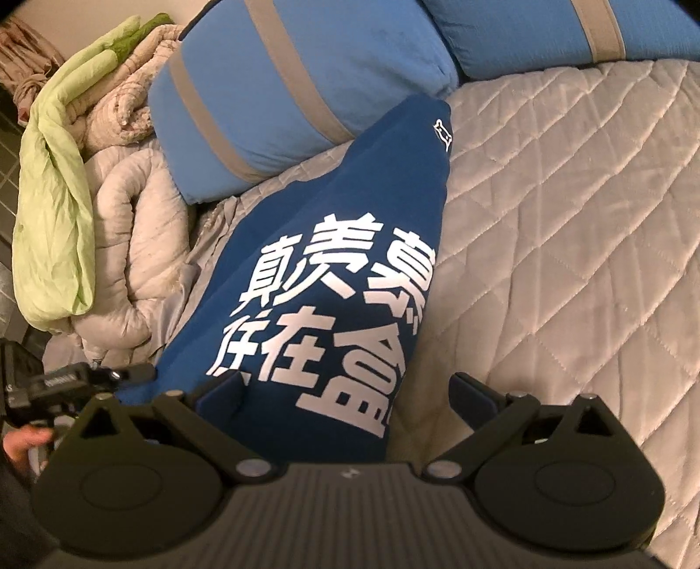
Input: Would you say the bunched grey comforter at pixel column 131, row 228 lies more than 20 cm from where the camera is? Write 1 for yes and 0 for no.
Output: 1
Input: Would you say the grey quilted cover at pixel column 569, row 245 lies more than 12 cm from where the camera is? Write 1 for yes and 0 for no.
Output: 1
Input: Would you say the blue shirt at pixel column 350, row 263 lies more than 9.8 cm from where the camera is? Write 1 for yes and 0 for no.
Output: 1
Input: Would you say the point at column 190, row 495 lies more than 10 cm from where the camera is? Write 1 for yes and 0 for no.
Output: 0
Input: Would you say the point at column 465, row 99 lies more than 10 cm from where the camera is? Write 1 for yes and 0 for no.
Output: 1
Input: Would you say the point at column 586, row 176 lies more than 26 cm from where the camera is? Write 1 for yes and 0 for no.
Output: 0
